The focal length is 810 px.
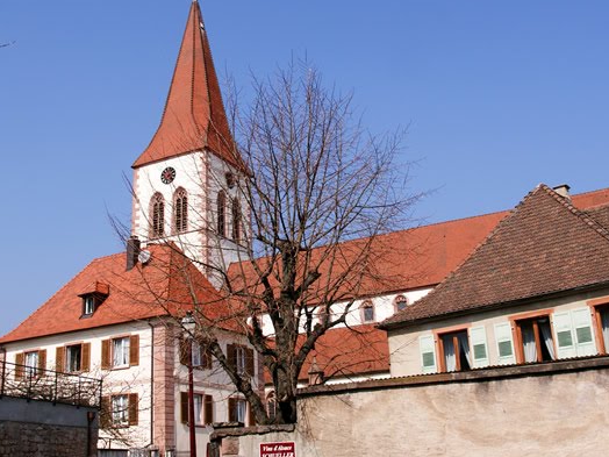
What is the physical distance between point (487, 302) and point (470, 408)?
10525 millimetres

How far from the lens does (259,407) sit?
14645 mm

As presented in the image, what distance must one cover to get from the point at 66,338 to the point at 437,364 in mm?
23501

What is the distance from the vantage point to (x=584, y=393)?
32.8 ft

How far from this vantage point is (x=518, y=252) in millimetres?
21870

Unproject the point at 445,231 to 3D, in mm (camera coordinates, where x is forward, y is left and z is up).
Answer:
(49221, -8611, -206)

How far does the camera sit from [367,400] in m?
11.5

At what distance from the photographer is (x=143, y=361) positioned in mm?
36498

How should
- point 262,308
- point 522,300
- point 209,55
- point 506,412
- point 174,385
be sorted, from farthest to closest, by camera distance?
1. point 209,55
2. point 174,385
3. point 522,300
4. point 262,308
5. point 506,412

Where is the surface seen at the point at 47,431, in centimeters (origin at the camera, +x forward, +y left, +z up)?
(2567, 818, -646)

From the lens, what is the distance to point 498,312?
20883 mm

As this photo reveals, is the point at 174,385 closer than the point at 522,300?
No

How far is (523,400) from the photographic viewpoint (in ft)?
33.9

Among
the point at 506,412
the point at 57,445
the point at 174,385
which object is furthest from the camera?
the point at 174,385

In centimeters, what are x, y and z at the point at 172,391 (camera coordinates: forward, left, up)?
(3588, 586, -722)

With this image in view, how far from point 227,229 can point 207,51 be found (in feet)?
128

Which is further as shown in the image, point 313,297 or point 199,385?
point 199,385

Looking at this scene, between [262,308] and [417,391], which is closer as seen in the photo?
[417,391]

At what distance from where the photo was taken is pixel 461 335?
21.8m

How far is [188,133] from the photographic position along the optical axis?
174 ft

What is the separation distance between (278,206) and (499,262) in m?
8.05

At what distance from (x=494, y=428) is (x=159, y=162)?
152 ft

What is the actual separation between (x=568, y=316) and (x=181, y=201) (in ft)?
115
